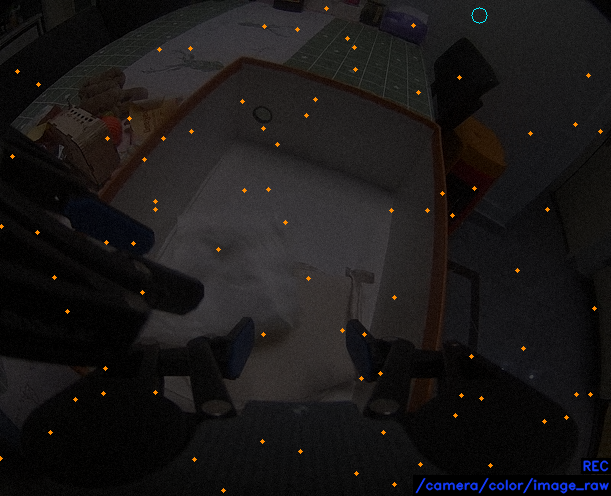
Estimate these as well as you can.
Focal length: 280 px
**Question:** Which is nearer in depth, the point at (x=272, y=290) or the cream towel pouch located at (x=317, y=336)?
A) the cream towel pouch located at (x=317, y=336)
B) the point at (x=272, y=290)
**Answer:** B)

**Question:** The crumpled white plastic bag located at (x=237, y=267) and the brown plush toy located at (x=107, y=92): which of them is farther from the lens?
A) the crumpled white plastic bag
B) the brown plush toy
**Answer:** B)

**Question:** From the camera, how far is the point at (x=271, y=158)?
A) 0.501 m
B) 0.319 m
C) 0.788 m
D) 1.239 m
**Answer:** B)

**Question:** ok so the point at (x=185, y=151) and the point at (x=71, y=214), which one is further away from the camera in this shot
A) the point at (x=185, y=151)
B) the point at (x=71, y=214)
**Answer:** A)

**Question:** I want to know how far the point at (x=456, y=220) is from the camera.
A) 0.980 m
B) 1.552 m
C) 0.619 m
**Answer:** A)

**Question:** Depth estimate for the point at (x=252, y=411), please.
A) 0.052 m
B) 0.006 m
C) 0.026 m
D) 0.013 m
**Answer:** A)

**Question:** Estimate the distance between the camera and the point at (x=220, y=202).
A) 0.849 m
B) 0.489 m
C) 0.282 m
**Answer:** C)

